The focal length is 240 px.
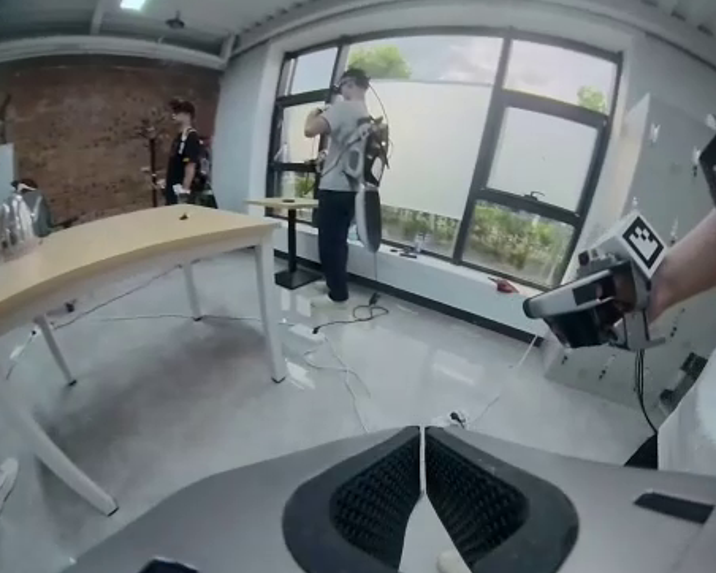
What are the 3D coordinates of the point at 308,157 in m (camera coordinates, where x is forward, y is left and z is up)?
(2.790, 0.632, 1.533)

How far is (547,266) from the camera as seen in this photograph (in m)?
1.603

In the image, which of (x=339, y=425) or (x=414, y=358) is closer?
(x=339, y=425)

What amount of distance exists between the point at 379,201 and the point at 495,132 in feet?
3.720

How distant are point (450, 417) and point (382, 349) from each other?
590 mm

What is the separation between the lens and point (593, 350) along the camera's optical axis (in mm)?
959

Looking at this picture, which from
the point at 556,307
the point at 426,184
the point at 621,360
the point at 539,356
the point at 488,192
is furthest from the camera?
the point at 426,184

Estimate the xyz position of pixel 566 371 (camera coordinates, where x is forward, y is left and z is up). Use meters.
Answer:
(1.073, -1.285, -0.514)

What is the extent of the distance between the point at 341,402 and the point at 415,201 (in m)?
1.819

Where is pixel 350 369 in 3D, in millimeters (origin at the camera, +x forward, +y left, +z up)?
(1221, 47, -434)

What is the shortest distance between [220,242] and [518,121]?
2.141 metres

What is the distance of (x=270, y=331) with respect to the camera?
1.007 m

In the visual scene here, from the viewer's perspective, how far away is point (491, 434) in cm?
82.1

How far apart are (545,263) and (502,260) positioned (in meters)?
0.371

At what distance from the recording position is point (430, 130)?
1.883 meters

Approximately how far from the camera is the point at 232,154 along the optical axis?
2.964 metres

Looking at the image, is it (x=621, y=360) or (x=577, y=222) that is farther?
(x=577, y=222)

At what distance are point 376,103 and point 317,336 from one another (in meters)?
2.217

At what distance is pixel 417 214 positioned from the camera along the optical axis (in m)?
2.149

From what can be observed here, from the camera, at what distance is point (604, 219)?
1099 millimetres

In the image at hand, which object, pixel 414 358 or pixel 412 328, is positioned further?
pixel 412 328

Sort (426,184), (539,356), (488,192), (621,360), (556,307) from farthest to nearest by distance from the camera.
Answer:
(426,184) → (488,192) → (539,356) → (621,360) → (556,307)

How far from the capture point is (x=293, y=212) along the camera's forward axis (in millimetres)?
2064
